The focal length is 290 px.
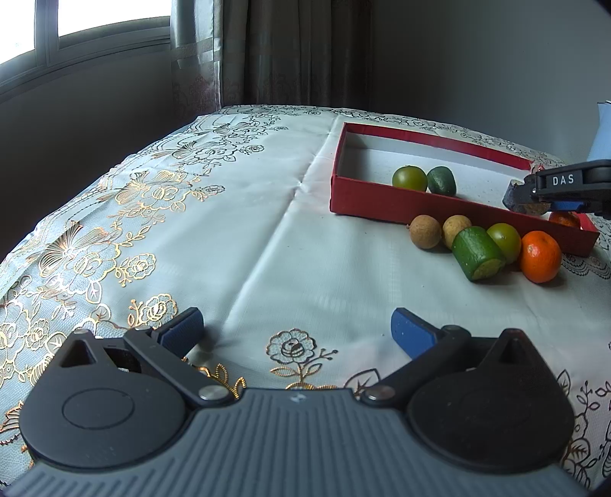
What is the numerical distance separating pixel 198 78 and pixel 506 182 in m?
0.719

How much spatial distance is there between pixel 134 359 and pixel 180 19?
81.7cm

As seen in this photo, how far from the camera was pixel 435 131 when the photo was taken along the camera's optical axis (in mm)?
487

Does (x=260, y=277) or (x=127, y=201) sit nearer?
(x=260, y=277)

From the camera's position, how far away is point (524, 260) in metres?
0.171

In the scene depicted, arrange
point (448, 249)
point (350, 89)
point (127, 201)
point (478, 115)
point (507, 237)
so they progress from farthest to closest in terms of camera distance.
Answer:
1. point (350, 89)
2. point (478, 115)
3. point (127, 201)
4. point (448, 249)
5. point (507, 237)

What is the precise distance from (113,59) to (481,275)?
858mm

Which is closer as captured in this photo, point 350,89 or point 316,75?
point 316,75

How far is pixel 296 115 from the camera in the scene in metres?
0.518

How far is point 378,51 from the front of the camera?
3.443ft

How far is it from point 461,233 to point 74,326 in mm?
269

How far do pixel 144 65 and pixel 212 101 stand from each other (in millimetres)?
242

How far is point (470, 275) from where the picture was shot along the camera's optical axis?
0.555ft

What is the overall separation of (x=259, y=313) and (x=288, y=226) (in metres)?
0.087

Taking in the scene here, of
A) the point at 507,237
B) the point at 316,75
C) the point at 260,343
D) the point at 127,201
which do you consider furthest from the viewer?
the point at 316,75

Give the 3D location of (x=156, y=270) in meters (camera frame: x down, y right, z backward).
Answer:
(0.019, -0.098, -0.181)

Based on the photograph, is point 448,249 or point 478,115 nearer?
point 448,249

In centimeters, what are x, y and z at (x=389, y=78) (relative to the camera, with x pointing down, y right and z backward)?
(-74.2, 41.9, -109.4)

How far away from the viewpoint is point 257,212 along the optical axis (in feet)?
0.787

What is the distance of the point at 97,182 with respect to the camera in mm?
310

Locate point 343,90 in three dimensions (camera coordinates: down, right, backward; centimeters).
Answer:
(-64.4, 19.6, -107.7)

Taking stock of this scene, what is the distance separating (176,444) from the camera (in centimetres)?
4.1

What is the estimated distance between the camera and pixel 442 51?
2.903 feet
